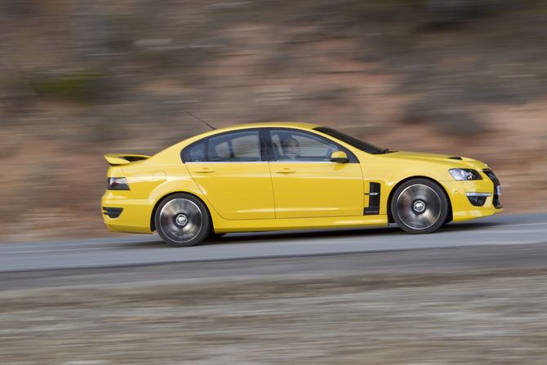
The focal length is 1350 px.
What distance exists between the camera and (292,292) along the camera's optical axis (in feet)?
36.7

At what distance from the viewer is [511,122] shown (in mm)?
27797

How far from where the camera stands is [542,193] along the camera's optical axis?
76.7 feet

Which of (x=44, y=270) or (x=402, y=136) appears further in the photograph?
(x=402, y=136)

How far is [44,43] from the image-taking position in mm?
35781

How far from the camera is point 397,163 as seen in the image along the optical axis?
54.5 ft

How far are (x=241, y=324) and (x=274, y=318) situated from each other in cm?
34

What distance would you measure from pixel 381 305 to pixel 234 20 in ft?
84.8

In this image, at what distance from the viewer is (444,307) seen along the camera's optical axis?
9789 mm

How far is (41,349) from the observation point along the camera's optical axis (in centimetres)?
887

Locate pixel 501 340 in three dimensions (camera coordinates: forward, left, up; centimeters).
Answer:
(831, -141, -97)

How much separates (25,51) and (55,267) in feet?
69.4

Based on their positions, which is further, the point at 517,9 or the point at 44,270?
the point at 517,9

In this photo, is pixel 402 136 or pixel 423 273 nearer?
pixel 423 273

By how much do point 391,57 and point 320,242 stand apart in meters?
16.1

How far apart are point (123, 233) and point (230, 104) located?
884 cm

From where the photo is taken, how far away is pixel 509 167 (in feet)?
82.4

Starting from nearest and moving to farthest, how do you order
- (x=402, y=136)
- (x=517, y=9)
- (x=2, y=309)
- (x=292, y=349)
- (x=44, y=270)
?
(x=292, y=349) < (x=2, y=309) < (x=44, y=270) < (x=402, y=136) < (x=517, y=9)

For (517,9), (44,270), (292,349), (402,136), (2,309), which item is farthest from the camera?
(517,9)

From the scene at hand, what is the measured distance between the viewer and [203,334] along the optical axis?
30.0ft

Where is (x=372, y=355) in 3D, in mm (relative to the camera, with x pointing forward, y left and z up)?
(7945, -584, -1020)

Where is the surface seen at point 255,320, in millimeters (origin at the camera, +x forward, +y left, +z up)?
(9695, 126, -992)

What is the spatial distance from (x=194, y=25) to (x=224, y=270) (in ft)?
74.5
